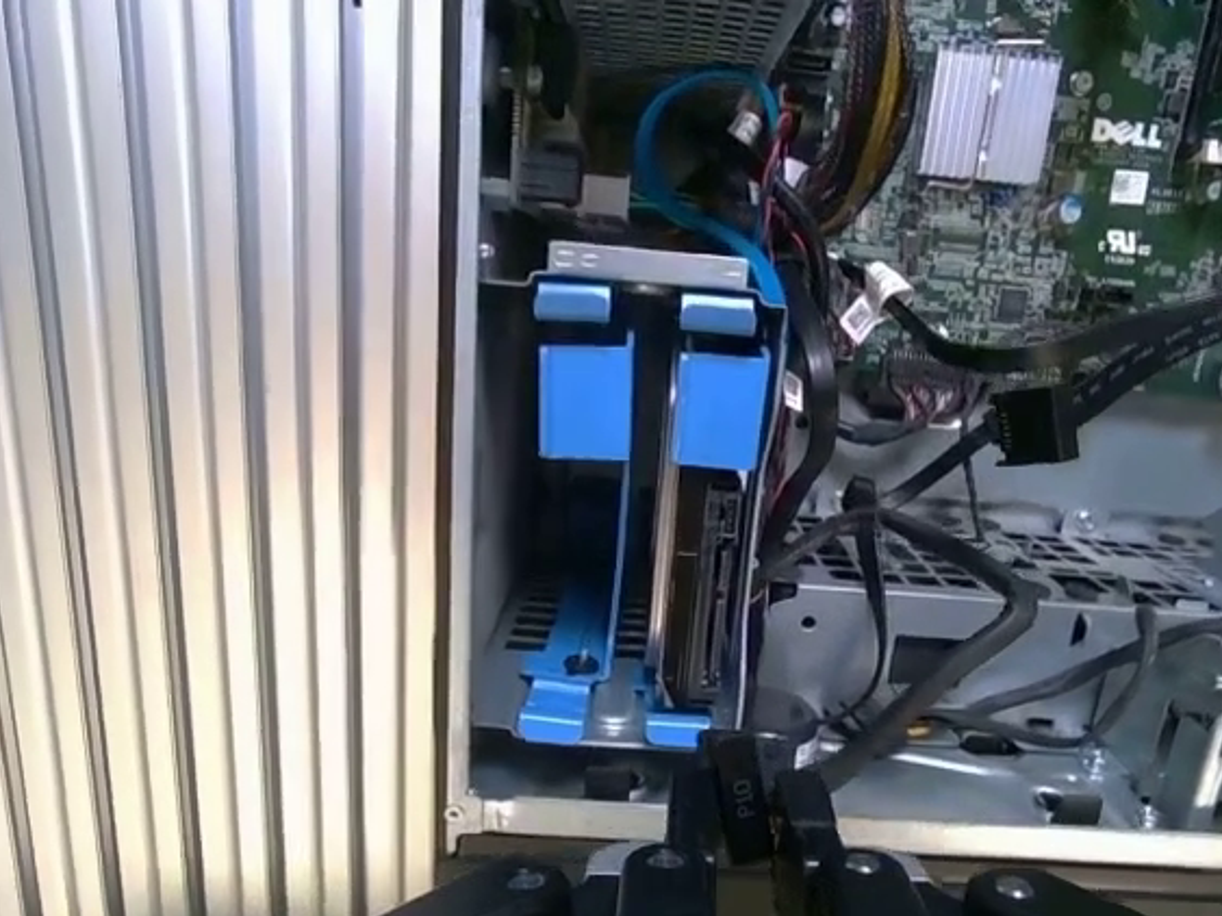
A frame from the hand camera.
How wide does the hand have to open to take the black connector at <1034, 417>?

15 millimetres

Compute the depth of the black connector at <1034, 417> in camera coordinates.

154 millimetres

